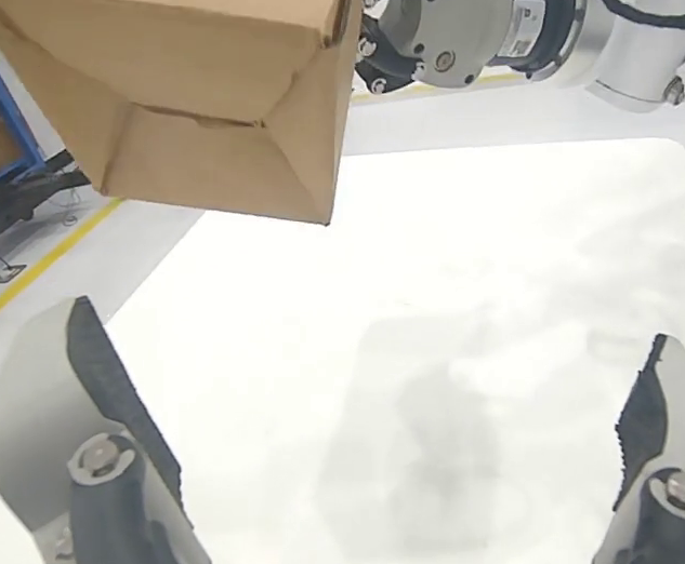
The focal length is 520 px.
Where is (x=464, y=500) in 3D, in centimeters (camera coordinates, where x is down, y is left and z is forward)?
(12.8, -7.1, 28.9)

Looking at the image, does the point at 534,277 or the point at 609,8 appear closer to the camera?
the point at 609,8

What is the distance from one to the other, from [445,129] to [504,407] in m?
2.262

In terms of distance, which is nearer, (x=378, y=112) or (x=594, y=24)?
(x=594, y=24)

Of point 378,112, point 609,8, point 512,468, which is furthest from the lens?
point 378,112

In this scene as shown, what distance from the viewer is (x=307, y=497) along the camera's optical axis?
31.4cm

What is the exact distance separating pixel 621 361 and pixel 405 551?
0.203 m

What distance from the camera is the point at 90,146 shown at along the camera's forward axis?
0.522 feet

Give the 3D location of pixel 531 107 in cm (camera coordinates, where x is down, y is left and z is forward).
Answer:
(-83.2, -89.8, 242.7)

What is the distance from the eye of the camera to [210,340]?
1.541 ft

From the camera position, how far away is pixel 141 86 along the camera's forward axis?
0.457 ft

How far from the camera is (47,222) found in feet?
8.523

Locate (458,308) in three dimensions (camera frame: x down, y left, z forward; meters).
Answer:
(0.022, -0.098, 0.433)

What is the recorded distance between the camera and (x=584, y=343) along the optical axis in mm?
370

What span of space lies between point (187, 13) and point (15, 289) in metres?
2.326

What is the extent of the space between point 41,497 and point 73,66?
4.00 inches

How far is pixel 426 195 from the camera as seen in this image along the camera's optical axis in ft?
2.014

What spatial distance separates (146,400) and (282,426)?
126 millimetres

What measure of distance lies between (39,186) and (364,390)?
2588mm

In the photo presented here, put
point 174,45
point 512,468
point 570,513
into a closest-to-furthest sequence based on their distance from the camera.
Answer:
point 174,45 < point 570,513 < point 512,468

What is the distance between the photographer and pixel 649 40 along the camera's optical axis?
10.86 inches

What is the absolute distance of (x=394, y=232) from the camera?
55.9cm

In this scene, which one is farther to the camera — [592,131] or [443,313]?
[592,131]
